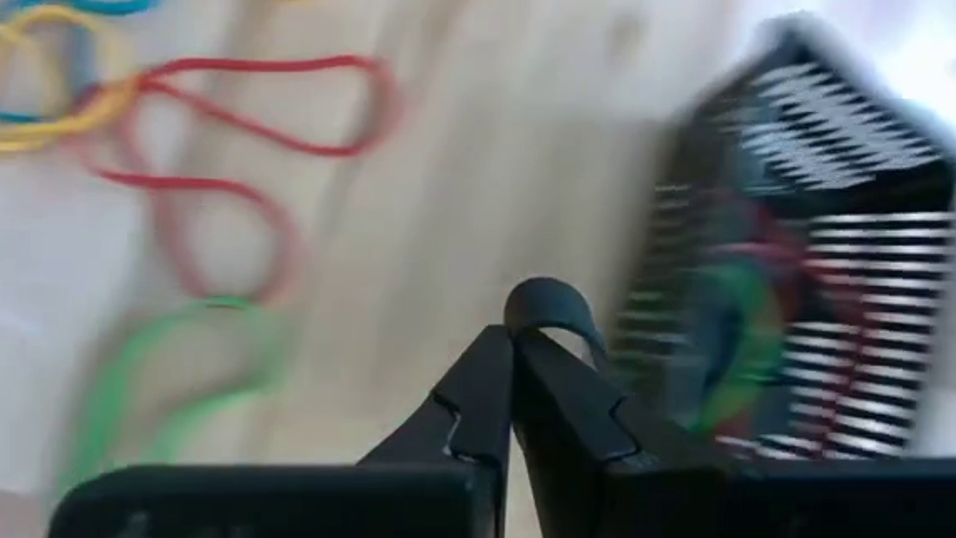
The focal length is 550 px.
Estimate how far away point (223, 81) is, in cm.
15.4
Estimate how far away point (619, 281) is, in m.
0.200
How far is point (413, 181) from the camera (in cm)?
17.4
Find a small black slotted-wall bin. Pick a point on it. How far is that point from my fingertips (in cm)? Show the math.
Where the fingertips would meet: at (524, 356), depth ≈ 10.9 cm
Small black slotted-wall bin: at (799, 142), depth ≈ 20.9 cm
Ahead = object depth - fingertip depth = 20.9 - 10.9 = 10.0 cm
Right of the fingertips ≈ 11.6 cm
Down from the fingertips ≈ -6.5 cm
Distance = √(ahead² + right² + down²) = √(10.0² + 11.6² + (-6.5)²) = 16.6 cm
